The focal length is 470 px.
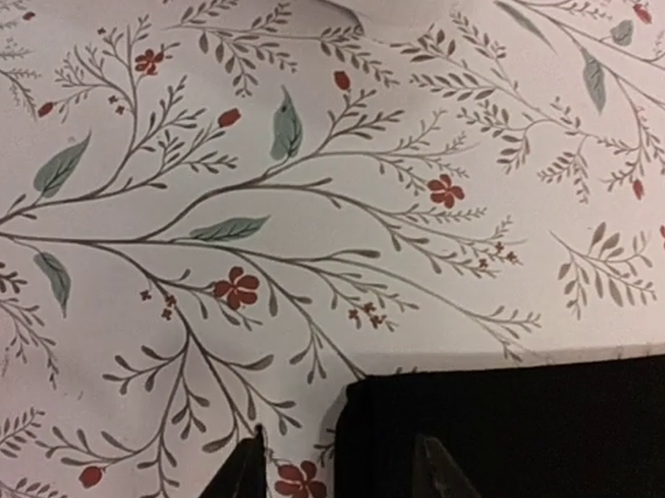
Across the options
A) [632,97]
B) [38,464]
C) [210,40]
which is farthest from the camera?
[632,97]

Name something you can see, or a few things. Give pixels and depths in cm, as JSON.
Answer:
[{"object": "cloth", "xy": [589, 448], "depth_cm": 16.9}]

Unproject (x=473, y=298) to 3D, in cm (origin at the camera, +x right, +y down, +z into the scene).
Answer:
(5.5, 2.0, 17.6)

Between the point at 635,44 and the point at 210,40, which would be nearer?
the point at 210,40

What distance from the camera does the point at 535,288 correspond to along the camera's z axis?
0.180m

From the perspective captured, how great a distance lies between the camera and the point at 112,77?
0.178 meters

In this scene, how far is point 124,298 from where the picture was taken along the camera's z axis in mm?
162

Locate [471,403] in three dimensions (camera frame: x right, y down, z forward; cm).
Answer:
(5.3, 6.0, 16.8)

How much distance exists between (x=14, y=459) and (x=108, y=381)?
57 millimetres

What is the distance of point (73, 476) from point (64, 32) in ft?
0.640

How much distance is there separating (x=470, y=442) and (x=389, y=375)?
0.141ft

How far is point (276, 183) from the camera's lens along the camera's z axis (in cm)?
17.7

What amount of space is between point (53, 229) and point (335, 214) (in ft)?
0.371

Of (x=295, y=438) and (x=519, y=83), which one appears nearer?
(x=295, y=438)

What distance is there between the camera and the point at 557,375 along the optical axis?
17.3cm

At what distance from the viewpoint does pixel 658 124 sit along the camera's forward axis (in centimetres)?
20.7

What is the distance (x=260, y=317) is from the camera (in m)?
0.166

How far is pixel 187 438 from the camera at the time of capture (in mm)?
155
